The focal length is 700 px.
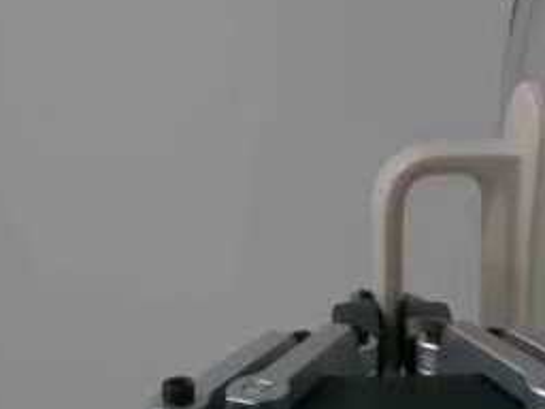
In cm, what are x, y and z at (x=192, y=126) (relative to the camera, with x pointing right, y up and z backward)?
(-6.0, 6.0, -54.4)

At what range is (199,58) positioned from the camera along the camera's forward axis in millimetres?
530

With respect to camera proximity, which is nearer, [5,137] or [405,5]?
[405,5]

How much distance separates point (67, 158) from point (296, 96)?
19.0 centimetres

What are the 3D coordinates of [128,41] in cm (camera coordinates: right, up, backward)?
(-10.8, 12.4, -53.8)

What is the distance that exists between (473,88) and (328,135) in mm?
112

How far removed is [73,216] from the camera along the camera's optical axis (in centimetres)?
57.9

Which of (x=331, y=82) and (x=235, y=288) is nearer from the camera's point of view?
(x=331, y=82)

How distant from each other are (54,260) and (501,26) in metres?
0.394

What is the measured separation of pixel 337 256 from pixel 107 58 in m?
0.233

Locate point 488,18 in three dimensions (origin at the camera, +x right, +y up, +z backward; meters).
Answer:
(0.155, 0.133, -0.478)

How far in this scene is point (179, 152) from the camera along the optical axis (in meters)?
0.550

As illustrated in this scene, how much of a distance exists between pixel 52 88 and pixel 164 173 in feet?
0.360

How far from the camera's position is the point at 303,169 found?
20.97 inches

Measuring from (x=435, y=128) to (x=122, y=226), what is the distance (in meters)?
0.258

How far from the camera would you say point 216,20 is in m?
0.520

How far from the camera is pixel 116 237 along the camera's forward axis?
1.894 feet

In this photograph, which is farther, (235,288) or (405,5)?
(235,288)

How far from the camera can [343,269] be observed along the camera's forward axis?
1.791ft

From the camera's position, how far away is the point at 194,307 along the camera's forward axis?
0.580m

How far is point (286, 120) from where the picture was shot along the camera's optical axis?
52.6 centimetres
